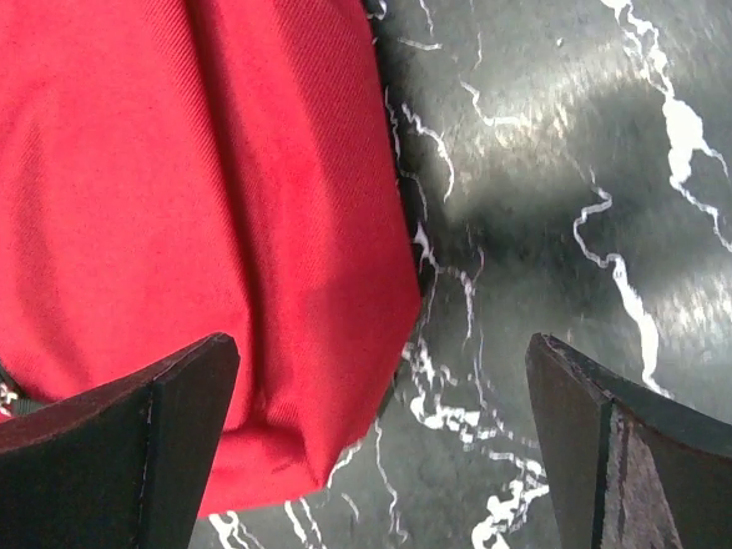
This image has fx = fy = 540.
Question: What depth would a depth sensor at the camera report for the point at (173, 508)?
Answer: 11.1 centimetres

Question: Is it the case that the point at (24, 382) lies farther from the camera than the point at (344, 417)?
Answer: yes

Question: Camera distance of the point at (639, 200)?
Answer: 18.6 centimetres

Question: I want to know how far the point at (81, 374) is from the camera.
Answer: 27.3 centimetres

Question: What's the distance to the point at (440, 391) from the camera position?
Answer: 23.6 centimetres

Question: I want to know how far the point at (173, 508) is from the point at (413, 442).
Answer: 15.4 centimetres

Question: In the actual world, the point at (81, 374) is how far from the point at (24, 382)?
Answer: 2.9 centimetres

